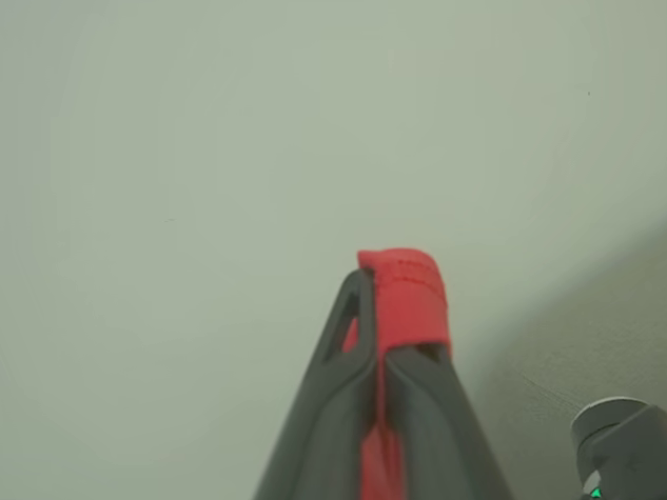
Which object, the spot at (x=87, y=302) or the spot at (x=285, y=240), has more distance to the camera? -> The spot at (x=285, y=240).
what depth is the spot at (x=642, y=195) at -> 90.9 centimetres.
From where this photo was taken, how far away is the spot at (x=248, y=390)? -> 59.9 centimetres.
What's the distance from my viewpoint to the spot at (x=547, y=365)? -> 60.2 centimetres.
